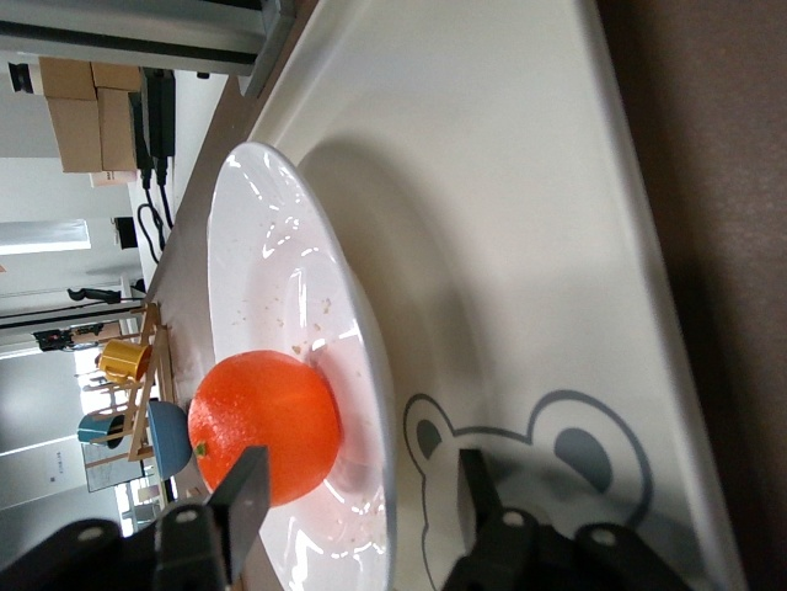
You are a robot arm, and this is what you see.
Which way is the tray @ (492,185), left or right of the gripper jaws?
Right.
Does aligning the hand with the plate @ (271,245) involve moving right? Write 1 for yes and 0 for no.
0
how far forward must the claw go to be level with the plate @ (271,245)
Approximately 10.5 cm.
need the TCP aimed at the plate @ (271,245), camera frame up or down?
Up.
